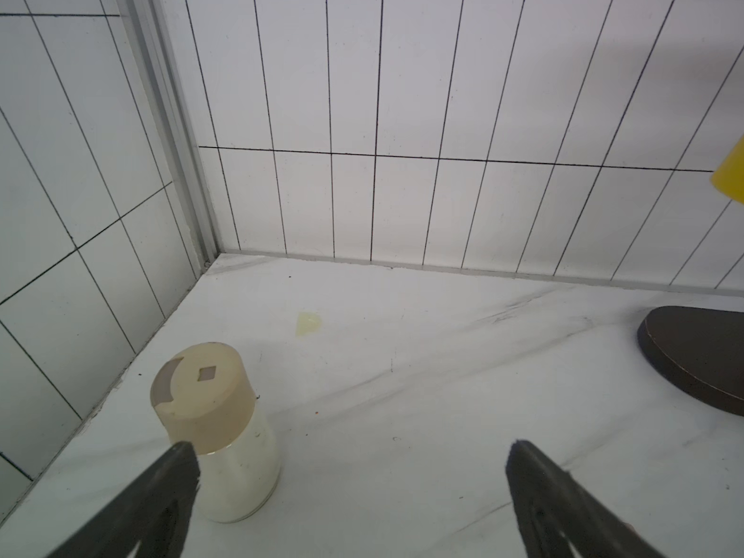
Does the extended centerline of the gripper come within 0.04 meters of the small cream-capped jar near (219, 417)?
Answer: nope
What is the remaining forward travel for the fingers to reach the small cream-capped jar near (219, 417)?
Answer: 2.2 inches
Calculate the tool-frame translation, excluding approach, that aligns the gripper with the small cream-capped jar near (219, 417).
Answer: 2.6 inches to the left, 2.0 inches down
